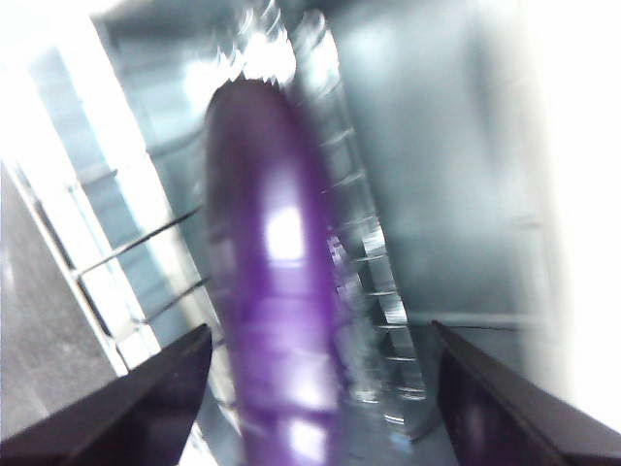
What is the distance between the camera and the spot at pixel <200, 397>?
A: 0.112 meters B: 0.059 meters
A

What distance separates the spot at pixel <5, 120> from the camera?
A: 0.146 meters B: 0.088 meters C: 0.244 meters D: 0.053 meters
A

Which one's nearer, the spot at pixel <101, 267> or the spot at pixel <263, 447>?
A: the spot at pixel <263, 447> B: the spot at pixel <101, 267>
A

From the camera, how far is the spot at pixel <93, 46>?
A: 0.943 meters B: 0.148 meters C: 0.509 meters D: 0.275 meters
B

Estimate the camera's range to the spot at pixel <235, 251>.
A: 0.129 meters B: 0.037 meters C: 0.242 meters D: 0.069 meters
A

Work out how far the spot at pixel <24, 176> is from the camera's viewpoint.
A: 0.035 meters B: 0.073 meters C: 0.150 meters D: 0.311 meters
C

